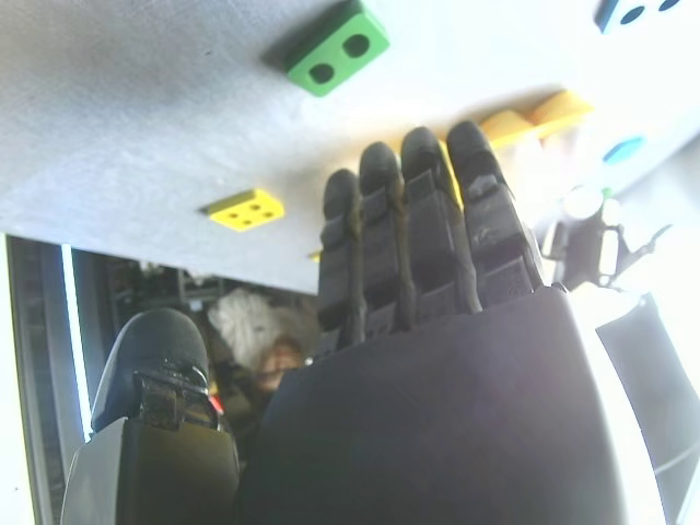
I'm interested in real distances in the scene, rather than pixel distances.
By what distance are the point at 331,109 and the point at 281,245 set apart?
187 millimetres

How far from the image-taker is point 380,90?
188 mm

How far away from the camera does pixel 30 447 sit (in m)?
0.325

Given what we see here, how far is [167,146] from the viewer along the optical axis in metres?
0.179

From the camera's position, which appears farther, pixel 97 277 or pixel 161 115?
pixel 97 277

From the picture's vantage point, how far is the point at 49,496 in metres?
0.324

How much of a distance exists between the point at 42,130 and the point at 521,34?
8.80 inches

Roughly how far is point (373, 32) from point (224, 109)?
7.7 cm

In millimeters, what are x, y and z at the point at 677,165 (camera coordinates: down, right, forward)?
(-137, 365, 427)

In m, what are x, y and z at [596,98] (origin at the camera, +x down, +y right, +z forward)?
(-0.131, 0.161, 0.259)

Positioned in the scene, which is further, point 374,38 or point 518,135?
point 518,135

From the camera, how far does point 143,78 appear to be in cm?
14.0

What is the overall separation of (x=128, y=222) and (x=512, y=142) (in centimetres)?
25.3

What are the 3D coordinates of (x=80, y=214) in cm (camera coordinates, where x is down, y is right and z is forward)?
(-3.8, -17.4, 21.0)

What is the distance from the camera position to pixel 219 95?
159mm

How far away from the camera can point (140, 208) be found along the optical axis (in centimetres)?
22.4

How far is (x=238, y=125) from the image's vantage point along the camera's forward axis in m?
0.181

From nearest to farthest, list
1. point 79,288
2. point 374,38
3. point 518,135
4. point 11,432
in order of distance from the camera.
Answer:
point 374,38 → point 518,135 → point 11,432 → point 79,288

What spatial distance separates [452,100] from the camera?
213mm

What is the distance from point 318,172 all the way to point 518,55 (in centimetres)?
13.5

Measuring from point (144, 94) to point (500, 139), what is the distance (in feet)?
0.632

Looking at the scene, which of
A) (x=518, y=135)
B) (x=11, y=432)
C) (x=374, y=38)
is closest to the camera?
(x=374, y=38)

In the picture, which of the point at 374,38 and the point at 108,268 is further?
the point at 108,268
